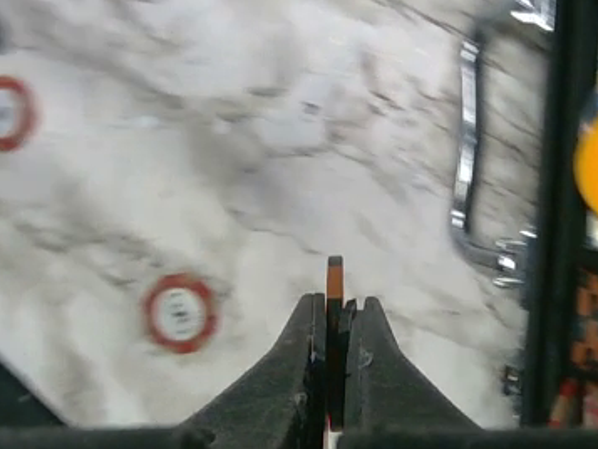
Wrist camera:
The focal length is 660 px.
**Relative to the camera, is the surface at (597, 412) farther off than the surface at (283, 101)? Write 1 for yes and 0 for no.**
0

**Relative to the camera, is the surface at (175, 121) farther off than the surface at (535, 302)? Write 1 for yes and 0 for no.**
1

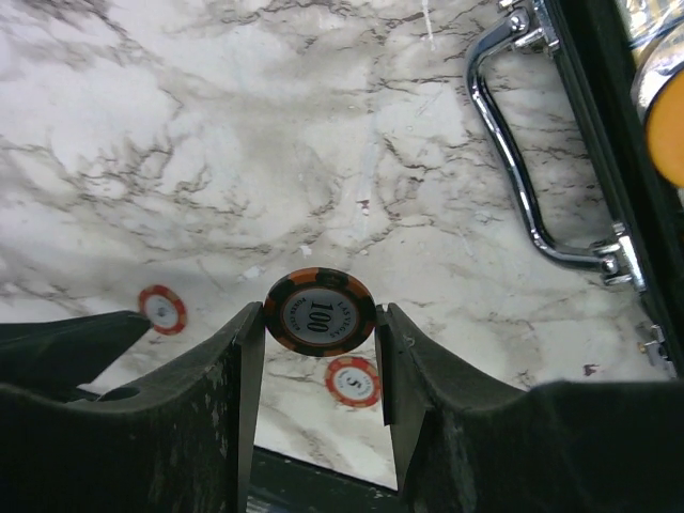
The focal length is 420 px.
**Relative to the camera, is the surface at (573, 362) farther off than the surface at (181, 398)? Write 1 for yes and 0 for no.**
1

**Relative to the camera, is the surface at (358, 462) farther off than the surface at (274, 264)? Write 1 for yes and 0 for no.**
1

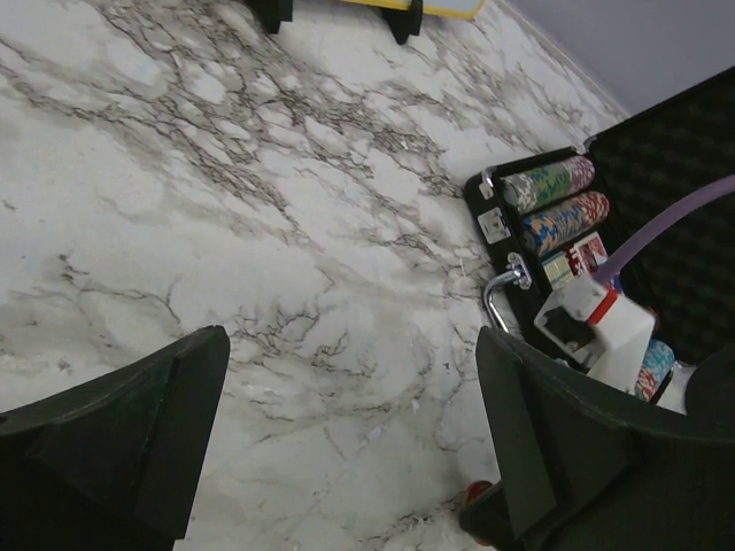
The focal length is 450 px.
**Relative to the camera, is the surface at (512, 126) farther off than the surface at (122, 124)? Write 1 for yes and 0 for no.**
1

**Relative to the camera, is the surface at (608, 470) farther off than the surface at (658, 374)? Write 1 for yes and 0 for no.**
0

